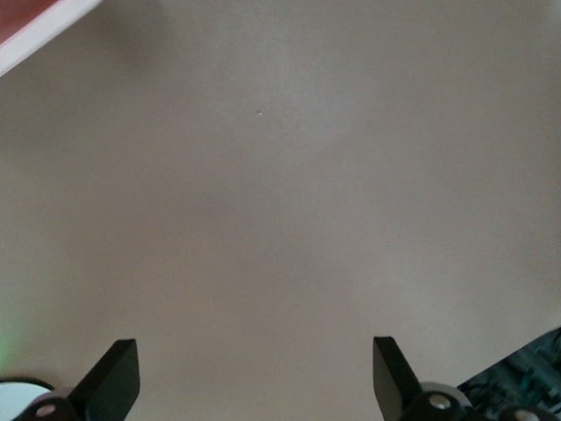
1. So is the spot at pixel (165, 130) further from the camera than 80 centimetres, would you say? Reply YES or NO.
NO.
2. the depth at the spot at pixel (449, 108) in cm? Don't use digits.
Fifty-seven centimetres.
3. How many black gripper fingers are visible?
Two fingers
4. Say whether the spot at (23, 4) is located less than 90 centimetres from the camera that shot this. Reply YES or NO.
YES.
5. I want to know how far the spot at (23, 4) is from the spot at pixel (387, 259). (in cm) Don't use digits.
Sixty-one centimetres.
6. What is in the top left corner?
It is part of a reddish object with a white edge.
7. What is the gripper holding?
The gripper isn't holding anything.
